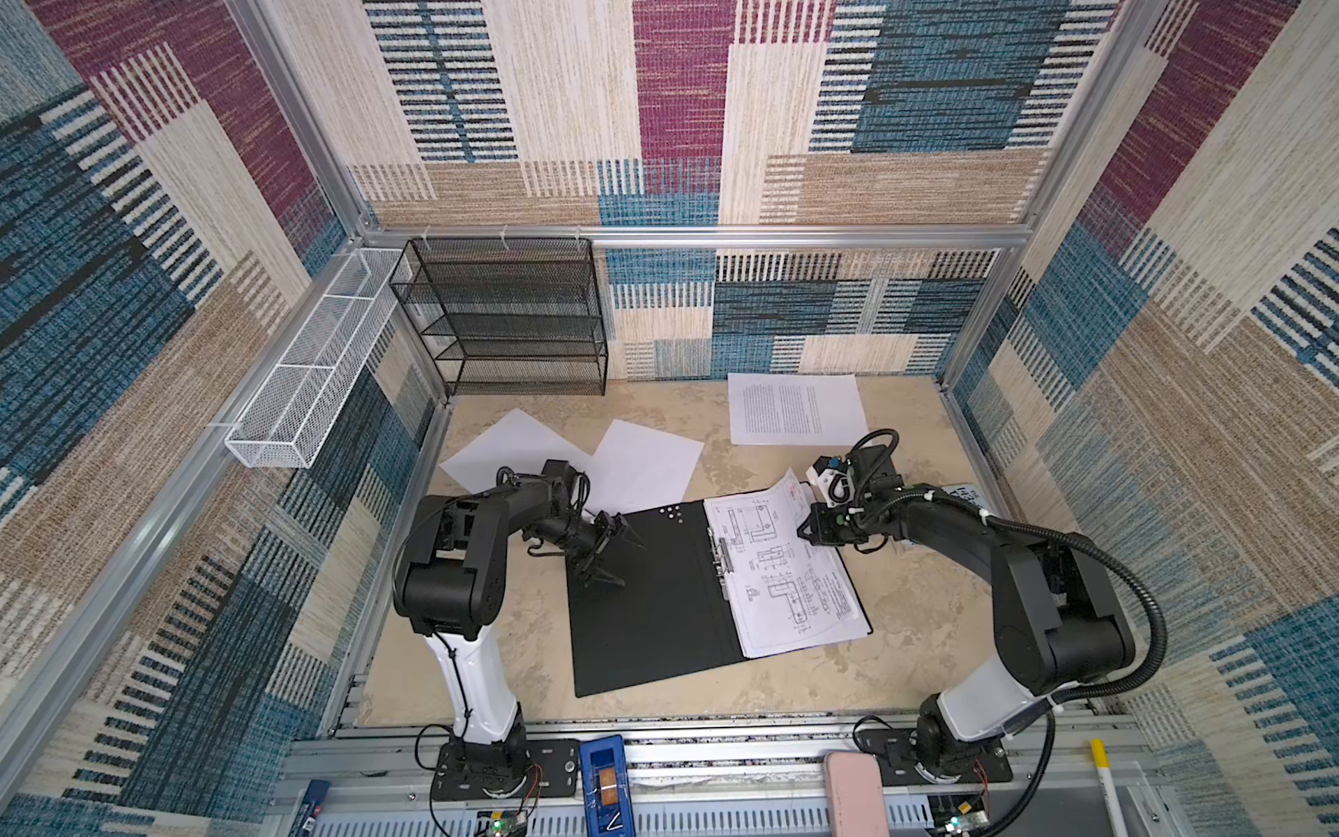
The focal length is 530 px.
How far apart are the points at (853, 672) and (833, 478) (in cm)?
30.5
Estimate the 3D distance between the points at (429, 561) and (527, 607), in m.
0.406
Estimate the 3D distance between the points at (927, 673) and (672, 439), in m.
0.622
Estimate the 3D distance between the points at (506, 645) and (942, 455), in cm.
91.9
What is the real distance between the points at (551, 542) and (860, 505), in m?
0.475
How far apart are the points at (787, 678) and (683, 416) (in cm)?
56.7
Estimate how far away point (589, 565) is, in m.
0.853
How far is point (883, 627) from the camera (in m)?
0.877
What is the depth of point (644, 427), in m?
1.153
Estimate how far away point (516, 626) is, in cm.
88.3
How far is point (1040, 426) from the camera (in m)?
0.970
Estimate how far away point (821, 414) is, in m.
1.179
